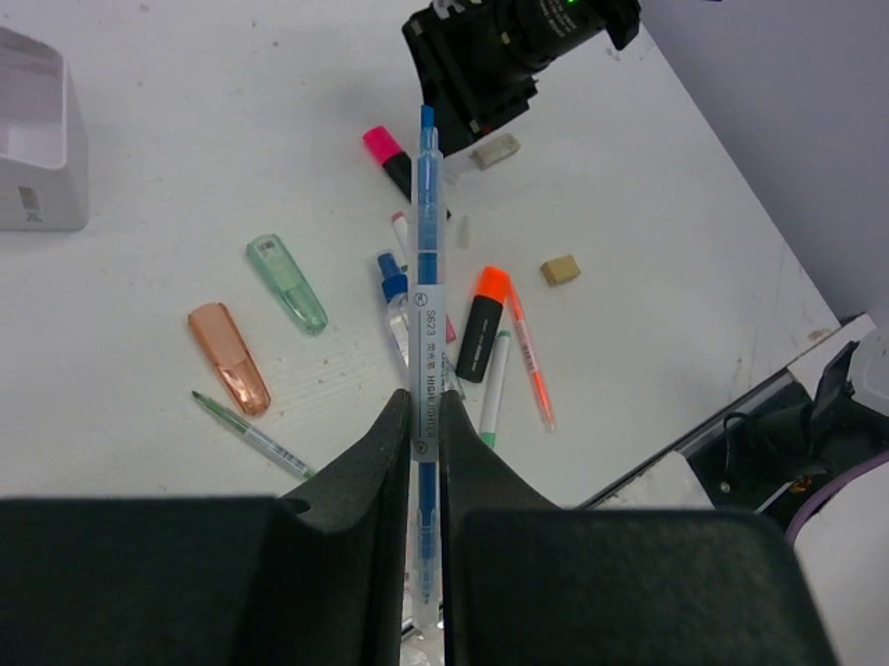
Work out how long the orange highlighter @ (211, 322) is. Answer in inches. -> I'd put the orange highlighter @ (211, 322) at 3.4 inches.
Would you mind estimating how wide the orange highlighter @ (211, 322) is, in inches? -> My estimate is 1.0 inches.
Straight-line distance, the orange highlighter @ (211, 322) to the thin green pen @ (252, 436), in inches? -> It comes to 3.3 inches.
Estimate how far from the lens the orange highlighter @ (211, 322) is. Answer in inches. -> Close to 14.7 inches.
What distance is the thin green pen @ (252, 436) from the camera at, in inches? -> 14.4 inches.
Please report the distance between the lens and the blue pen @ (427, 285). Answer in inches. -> I'd estimate 5.6 inches.
